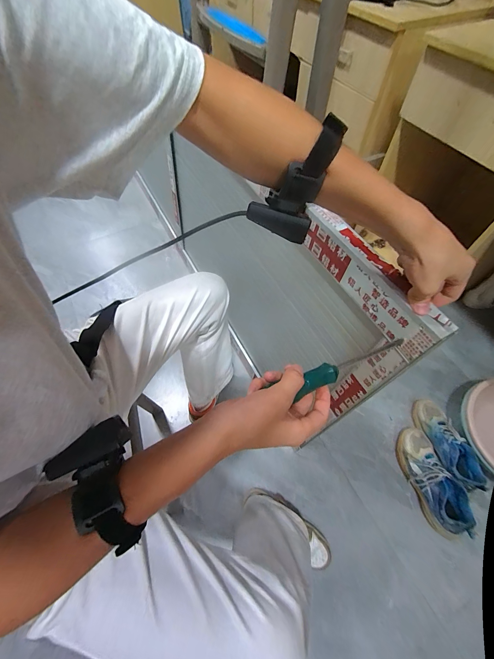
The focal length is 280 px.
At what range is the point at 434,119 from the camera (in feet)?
2.336

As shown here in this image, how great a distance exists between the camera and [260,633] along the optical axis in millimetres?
323

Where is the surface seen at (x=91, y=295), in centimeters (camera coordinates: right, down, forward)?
(-64.5, -14.3, 115.5)

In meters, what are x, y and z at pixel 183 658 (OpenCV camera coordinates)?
(-0.070, 0.362, 0.307)

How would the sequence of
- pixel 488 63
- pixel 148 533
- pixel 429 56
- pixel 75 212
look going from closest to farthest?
pixel 148 533 < pixel 488 63 < pixel 429 56 < pixel 75 212

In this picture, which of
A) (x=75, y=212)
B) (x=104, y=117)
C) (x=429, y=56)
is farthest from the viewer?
(x=75, y=212)

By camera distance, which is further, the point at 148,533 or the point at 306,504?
the point at 306,504

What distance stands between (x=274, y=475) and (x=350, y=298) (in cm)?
64.1

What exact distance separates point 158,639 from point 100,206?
5.121ft

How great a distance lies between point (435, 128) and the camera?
0.718 meters

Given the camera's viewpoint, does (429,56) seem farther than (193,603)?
Yes

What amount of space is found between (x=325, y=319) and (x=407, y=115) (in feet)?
2.233

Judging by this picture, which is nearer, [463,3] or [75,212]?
[463,3]

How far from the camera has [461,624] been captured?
674 mm

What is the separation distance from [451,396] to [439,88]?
0.890 meters

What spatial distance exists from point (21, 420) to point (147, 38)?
283mm

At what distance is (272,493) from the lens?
803mm

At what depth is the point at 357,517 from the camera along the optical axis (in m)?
0.792

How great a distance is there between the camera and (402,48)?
2.399ft

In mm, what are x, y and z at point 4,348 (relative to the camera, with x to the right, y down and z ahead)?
(-163, 12, 187)

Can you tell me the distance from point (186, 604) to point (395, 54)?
1.234 m

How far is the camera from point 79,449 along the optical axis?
10.19 inches

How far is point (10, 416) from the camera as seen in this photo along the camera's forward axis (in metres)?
0.195
